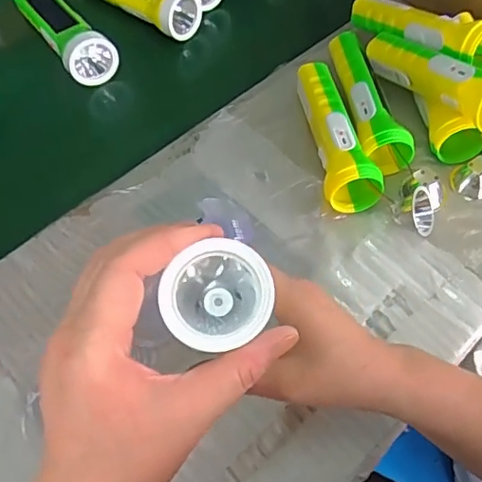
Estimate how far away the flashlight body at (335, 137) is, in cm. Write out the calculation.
Edges: (320, 61), (359, 212)
Real size ≈ 14.6 cm
Size in pixels = √((359 − 320)² + (212 − 61)²) = 156 px
Focal length ≈ 550 px
Distance from the camera = focal length × real size / size in pixels = 550 × 14.6 / 156 = 51.5 cm
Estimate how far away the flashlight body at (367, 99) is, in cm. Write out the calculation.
Edges: (331, 40), (404, 169)
Real size ≈ 14.4 cm
Size in pixels = √((404 − 331)² + (169 − 40)²) = 148 px
Distance from the camera = focal length × real size / size in pixels = 550 × 14.4 / 148 = 53.5 cm
